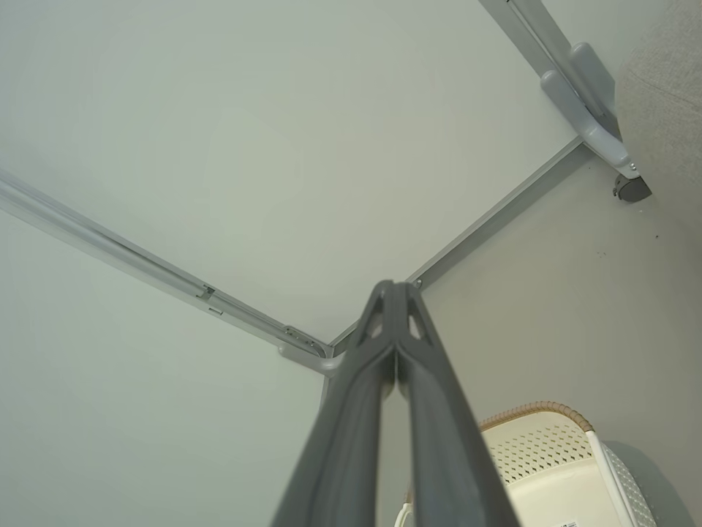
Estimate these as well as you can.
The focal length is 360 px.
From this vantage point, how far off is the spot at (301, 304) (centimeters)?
Looks like 109.5 cm.
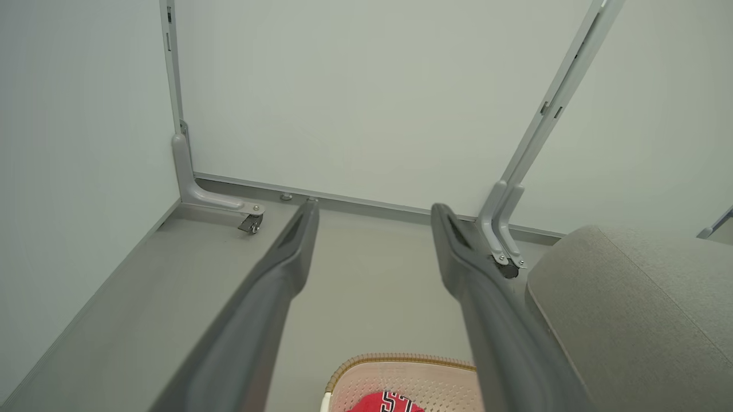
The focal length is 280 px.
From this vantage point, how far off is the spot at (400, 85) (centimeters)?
Looks like 72.0 cm.
